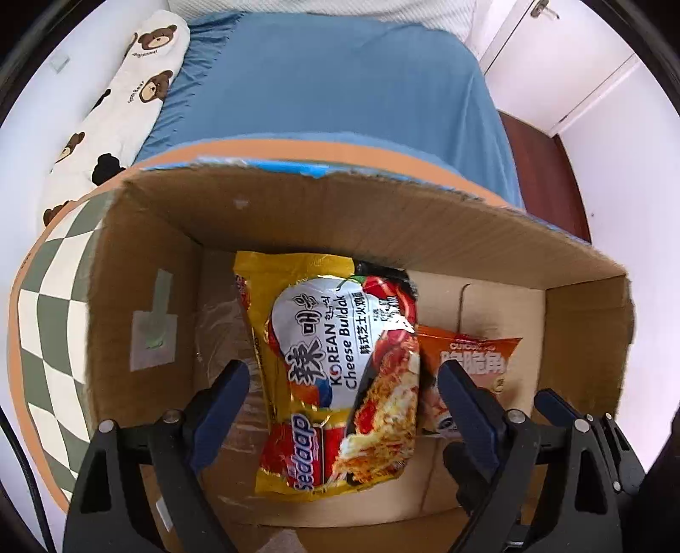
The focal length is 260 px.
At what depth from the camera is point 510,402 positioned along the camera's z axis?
0.643 feet

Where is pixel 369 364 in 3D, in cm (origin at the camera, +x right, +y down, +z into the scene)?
(1.5, 4.3, 14.4)

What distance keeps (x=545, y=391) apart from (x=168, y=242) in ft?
0.849

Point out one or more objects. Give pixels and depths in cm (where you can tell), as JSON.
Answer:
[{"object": "blue sheet", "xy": [332, 81], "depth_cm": 60.5}, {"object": "bear-print pillow", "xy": [140, 85]}, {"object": "orange panda snack bag", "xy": [472, 366], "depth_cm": 15.3}, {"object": "open cardboard box", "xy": [383, 213], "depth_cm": 9.9}, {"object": "checkered green-and-white table", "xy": [51, 319]}]

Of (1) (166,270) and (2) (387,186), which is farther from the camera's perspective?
(1) (166,270)

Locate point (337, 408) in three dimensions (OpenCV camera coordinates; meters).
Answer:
(-0.003, 0.066, 0.133)

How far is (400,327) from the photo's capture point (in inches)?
6.05

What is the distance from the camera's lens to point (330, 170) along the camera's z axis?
0.074 metres

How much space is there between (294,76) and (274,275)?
2.621 feet

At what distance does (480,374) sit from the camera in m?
0.151

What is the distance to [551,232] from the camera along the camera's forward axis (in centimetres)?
9.2

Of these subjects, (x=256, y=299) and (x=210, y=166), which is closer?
(x=210, y=166)

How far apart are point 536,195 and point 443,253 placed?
5.213 feet

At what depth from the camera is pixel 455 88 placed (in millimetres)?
629

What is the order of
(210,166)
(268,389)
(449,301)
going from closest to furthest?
1. (210,166)
2. (268,389)
3. (449,301)

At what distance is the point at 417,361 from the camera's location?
15.3 centimetres

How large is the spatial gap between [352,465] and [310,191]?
0.504ft

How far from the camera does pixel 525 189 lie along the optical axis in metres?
1.150
